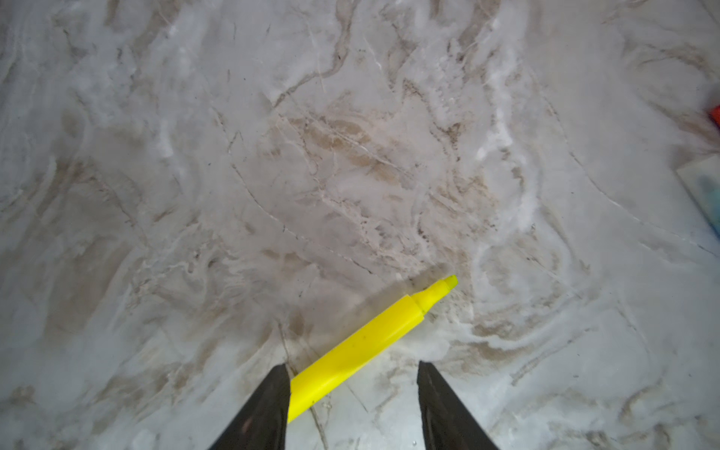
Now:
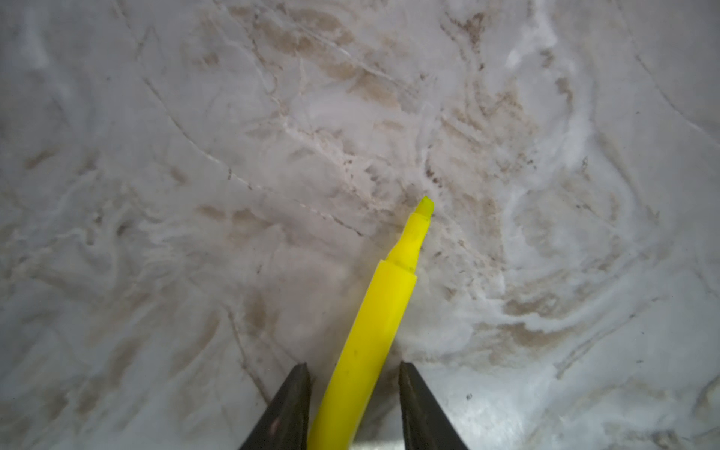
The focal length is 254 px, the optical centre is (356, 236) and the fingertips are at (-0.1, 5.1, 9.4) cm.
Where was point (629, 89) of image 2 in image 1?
[566, 176]
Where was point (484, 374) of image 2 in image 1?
[457, 378]
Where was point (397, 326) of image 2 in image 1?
[394, 338]
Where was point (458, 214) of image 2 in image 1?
[440, 261]
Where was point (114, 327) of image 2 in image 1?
[202, 330]
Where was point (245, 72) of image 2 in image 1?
[297, 160]
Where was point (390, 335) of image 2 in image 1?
[389, 344]
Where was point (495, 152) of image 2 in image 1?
[467, 218]
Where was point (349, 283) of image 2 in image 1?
[362, 307]
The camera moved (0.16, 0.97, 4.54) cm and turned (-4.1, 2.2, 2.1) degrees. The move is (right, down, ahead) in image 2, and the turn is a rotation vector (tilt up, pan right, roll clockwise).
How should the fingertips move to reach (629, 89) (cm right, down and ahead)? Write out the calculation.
In image 1: (566, 176)
Lens distortion: small
Without the rotation = (566, 176) rotated by (4.1, -2.2, -2.1) degrees = (552, 151)
Disparity in x = 552 - 629 = -77 px
Pixels from centre = 552 - 356 = 196 px
Depth = (focal length * move right - pixels from centre * move ahead) / disparity = (254 * 0.16 - 196 * 4.54) / (-77) = (40.64 - 889.84) / (-77) = -849.2 / (-77) = 11.0 cm
Right of the camera ≈ 11.9 cm
Down from the camera ≈ -6.0 cm
From the fingertips = (right, down, depth) - fingertips = (11.9, -6.0, 11.0) - (-0.1, 5.1, 9.4) = (12.0, -11.1, 1.6) cm
Would the fingertips close on that exact spot? no
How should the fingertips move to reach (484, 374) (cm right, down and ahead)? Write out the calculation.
In image 1: (457, 378)
Lens distortion: small
Without the rotation = (457, 378) rotated by (4.1, -2.2, -2.1) degrees = (447, 350)
Disparity in x = 447 - 484 = -37 px
Pixels from centre = 447 - 356 = 91 px
Depth = (focal length * move right - pixels from centre * move ahead) / disparity = (254 * 0.16 - 91 * 4.54) / (-37) = (40.64 - 413.14) / (-37) = -372.5 / (-37) = 10.1 cm
Right of the camera ≈ 5.1 cm
Down from the camera ≈ 5.1 cm
From the fingertips = (right, down, depth) - fingertips = (5.1, 5.1, 10.1) - (-0.1, 5.1, 9.4) = (5.2, 0.0, 0.7) cm
Would the fingertips close on that exact spot? no
